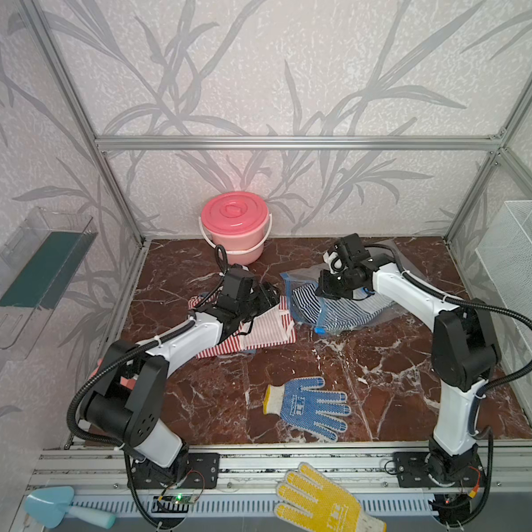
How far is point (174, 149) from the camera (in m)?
0.999
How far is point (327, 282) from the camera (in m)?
0.846
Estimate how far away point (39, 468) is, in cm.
76.4
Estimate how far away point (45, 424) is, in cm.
79.2
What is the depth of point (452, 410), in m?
0.592
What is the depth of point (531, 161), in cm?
88.4
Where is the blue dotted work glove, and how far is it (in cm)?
(300, 403), 84.6 cm
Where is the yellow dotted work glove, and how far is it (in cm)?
(331, 504), 70.6 cm
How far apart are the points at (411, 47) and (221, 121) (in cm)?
52.1
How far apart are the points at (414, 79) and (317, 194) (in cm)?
43.1
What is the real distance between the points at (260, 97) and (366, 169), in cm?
40.1
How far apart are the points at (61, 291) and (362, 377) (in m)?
0.756
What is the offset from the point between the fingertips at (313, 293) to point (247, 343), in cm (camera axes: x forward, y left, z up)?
-2.0, 19.0, -14.1
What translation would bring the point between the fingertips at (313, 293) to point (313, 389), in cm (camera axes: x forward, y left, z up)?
-7.1, 0.8, -25.0
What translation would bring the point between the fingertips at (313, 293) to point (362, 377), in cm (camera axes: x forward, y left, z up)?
-4.6, -12.9, -22.6
